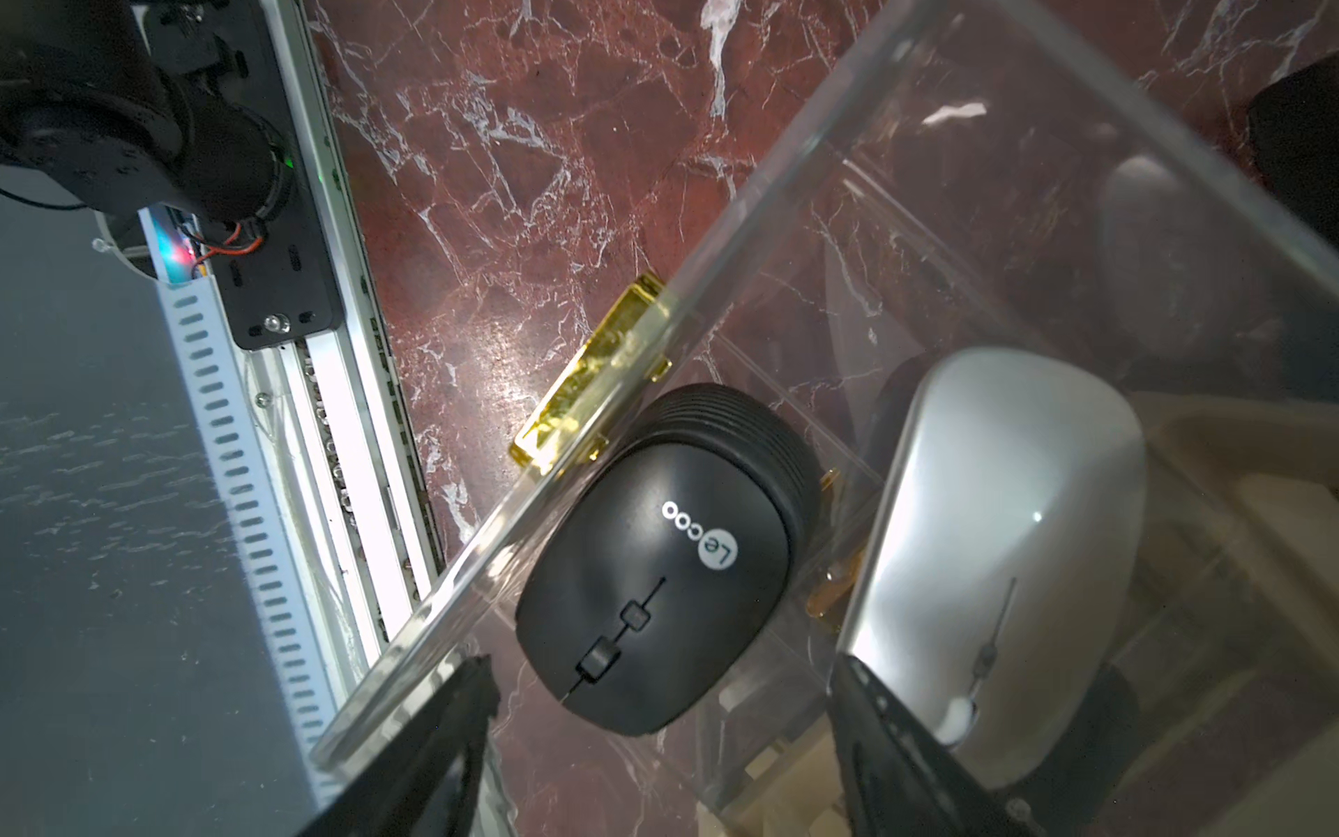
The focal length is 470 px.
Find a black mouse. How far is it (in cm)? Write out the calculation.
Location: (653, 591)
Opposite edges: (566, 707), (777, 416)
Apparent size = √((777 − 566)² + (707 − 416)²) = 359 px
Actual size ≈ 9.7 cm
Distance from the camera = focal length × actual size ÷ apparent size = 470 × 9.7 ÷ 359 = 12.7 cm
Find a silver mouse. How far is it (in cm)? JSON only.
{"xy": [987, 597], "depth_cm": 11.2}
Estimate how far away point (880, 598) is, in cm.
12.0
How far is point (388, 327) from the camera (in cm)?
30.9
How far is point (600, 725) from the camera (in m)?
0.13
